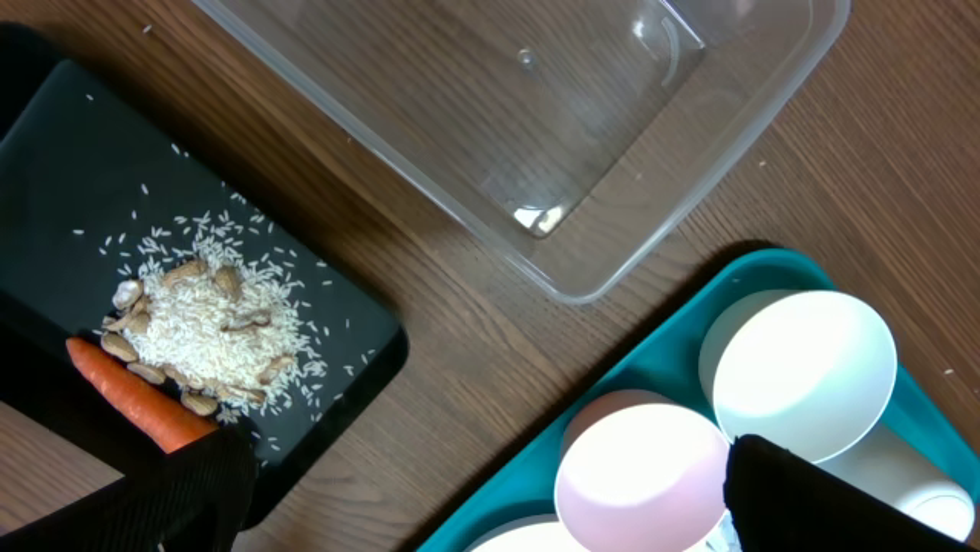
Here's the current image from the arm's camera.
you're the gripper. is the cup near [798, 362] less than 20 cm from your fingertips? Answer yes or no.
no
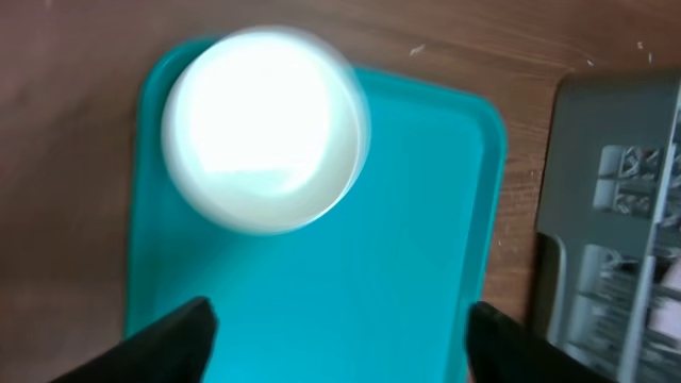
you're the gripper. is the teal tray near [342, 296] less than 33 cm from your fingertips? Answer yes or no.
yes
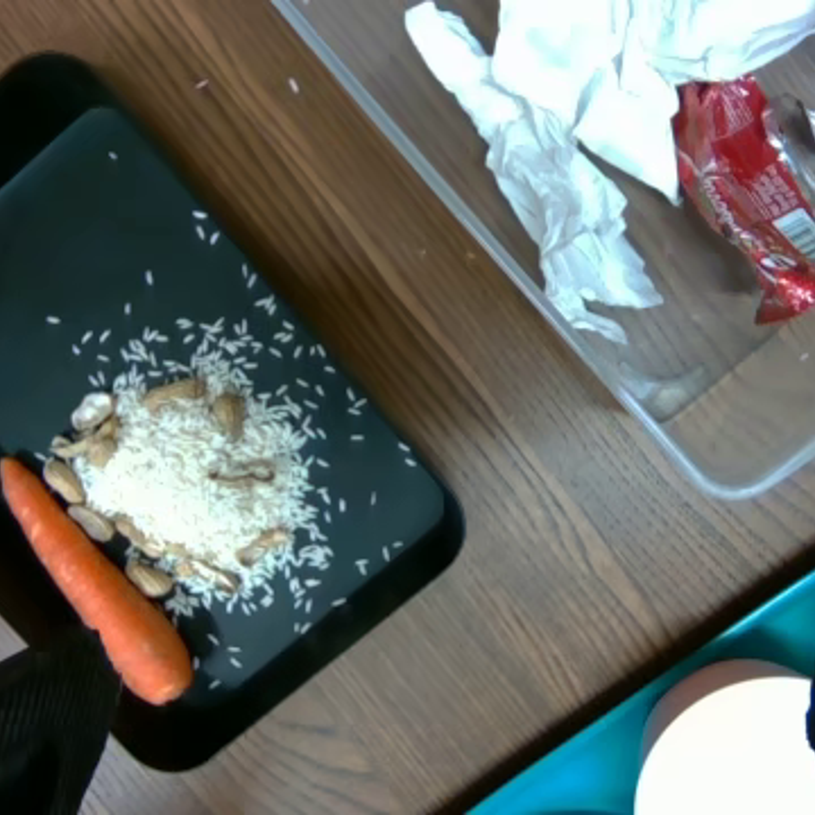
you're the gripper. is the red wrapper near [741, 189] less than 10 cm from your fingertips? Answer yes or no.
no
